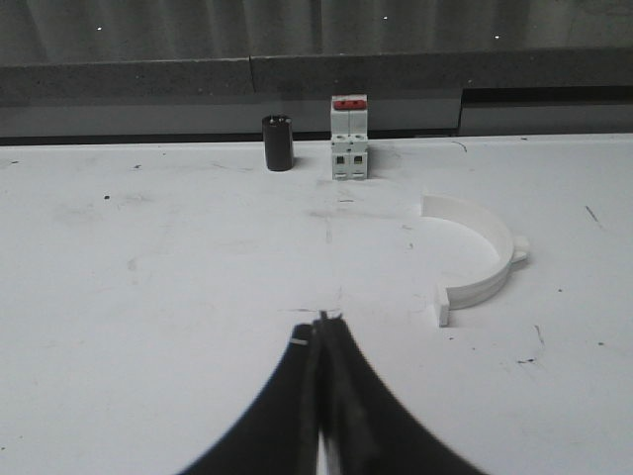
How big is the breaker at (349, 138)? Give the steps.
True size ≈ 8.0 cm
Edges: (349, 95), (349, 178)
Size in the image = 178 - 95 = 83 px
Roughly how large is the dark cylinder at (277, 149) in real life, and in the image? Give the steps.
True size ≈ 5.5 cm
Edges: (276, 116), (279, 170)
Size in the image = √((279 - 276)² + (170 - 116)²) = 54 px
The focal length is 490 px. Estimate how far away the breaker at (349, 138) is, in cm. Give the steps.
Distance = focal length · true size / size in the image = 490 · 8.0 / 83 = 47.2 cm
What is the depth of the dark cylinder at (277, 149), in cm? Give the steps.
Distance = focal length · true size / size in the image = 490 · 5.5 / 54 = 49.9 cm
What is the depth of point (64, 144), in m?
0.59
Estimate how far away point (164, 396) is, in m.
0.29
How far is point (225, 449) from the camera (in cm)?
6.7
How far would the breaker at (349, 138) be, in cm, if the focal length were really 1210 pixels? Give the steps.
Distance = focal length · true size / size in the image = 1210 · 8.0 / 83 = 116.6 cm
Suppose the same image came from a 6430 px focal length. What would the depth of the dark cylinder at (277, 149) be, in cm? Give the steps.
Distance = focal length · true size / size in the image = 6430 · 5.5 / 54 = 654.9 cm
